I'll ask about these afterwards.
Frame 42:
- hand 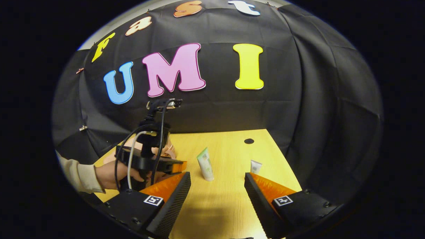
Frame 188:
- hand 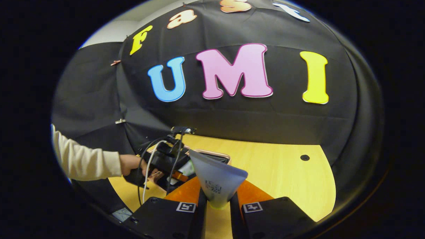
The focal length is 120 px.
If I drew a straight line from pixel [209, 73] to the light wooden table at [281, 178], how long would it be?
64.4 cm
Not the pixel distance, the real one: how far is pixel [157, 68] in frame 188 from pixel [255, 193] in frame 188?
81.1 cm
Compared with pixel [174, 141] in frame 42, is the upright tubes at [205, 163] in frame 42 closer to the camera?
yes
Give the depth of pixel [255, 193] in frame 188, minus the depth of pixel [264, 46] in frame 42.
-38.7 cm
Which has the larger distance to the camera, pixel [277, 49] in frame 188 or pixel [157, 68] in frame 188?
pixel [157, 68] in frame 188
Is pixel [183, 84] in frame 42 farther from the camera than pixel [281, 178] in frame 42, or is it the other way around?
pixel [183, 84] in frame 42
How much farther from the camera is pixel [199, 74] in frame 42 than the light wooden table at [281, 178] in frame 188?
20.2 cm
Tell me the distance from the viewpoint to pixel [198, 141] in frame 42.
65.8 cm
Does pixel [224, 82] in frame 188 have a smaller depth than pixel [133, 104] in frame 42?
yes
